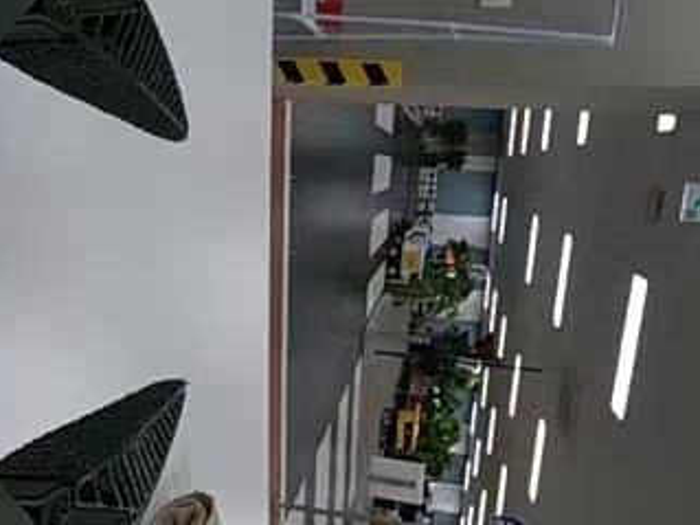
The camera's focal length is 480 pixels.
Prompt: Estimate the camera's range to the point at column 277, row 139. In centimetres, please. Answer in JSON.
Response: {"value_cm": 290.2}

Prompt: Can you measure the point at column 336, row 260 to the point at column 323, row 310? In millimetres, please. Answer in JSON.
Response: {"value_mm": 588}

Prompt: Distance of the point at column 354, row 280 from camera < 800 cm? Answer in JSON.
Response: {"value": true}

